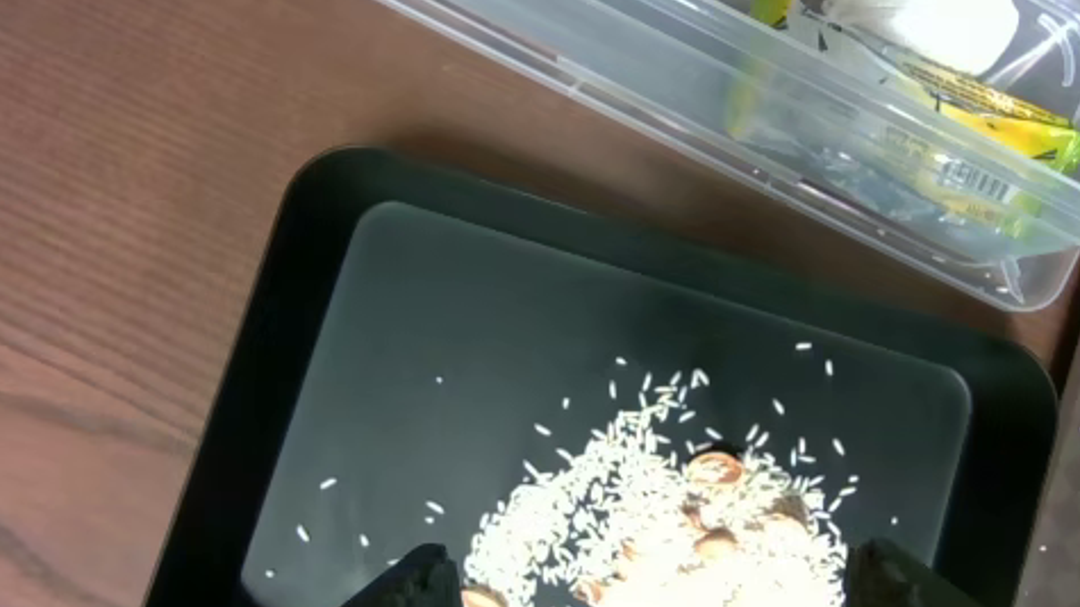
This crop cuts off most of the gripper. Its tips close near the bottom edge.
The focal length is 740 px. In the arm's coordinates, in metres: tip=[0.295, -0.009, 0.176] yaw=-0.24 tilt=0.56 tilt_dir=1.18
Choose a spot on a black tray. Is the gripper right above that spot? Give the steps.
Black tray: at (455, 298)
Spot straight below the gripper: (597, 455)
Error right in the picture ≈ -0.055 m
Error up in the picture ≈ 0.059 m
Picture right, in the arm's axes = (cos(yaw), sin(yaw)) = (cos(-0.24), sin(-0.24)) = (0.971, -0.238)
Picture up, in the arm's axes = (-sin(yaw), cos(yaw)) = (0.238, 0.971)
Move = error right × picture right + error up × picture up = -0.055 × (0.971, -0.238) + 0.059 × (0.238, 0.971) = (-0.039, 0.070) m
Goal = tip + move = (0.295, -0.009) + (-0.039, 0.070) = (0.256, 0.061) m
Distance to move = √((-0.039)² + 0.070²) = 0.080 m
Lined up (within 0.02 m)? 0.080 ≥ 0.02, so no
